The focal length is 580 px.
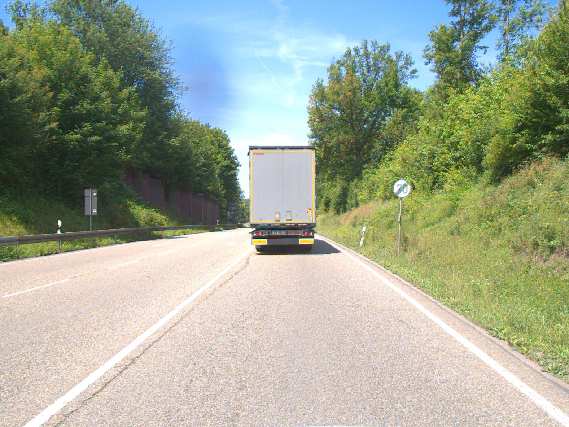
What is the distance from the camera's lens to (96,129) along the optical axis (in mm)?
35477

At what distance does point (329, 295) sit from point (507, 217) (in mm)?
6303

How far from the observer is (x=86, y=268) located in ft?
58.8

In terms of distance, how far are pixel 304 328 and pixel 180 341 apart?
1.75 m

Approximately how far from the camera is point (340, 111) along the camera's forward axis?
67.2 m

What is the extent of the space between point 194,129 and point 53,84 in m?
45.8

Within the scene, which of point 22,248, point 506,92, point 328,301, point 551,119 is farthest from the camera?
point 22,248

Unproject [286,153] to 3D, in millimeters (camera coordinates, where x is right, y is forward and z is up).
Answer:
(76, 21697, 2121)

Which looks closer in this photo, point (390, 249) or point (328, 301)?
point (328, 301)

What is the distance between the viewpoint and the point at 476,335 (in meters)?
7.39

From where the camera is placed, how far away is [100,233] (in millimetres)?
31685

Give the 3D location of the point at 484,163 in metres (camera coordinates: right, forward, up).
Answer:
(6.82, 19.54, 1.63)

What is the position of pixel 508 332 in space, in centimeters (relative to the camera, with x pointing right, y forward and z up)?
(285, 732, -145)

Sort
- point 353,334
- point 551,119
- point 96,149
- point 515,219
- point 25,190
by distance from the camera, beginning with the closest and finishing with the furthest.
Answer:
point 353,334
point 515,219
point 551,119
point 25,190
point 96,149

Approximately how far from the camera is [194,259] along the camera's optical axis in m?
20.9

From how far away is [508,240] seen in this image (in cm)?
1313

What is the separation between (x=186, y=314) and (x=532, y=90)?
12319mm

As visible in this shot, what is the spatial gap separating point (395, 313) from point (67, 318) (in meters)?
5.03

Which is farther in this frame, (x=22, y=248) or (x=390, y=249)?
(x=22, y=248)

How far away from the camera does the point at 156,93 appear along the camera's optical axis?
6343 cm

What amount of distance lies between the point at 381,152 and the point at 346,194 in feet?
55.3

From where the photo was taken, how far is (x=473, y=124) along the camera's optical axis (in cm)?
2092

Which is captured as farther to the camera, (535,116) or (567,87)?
(535,116)
